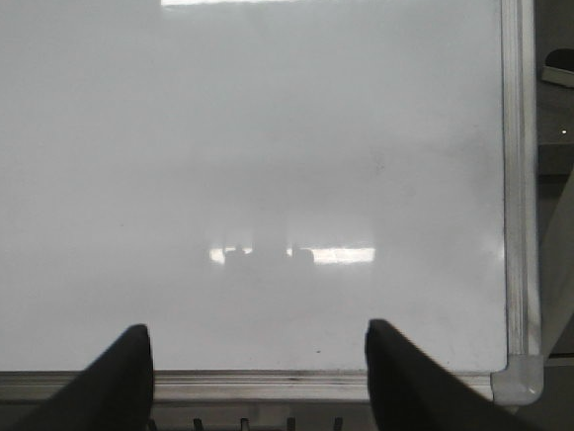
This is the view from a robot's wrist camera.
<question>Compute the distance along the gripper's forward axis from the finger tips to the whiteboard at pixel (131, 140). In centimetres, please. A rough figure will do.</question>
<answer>Along where the gripper points, the separation between its tips and the whiteboard at pixel (131, 140) is 21 cm.</answer>
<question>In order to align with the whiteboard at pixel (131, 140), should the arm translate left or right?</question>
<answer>Aligning the TCP with the whiteboard at pixel (131, 140) requires a shift to the left.</answer>
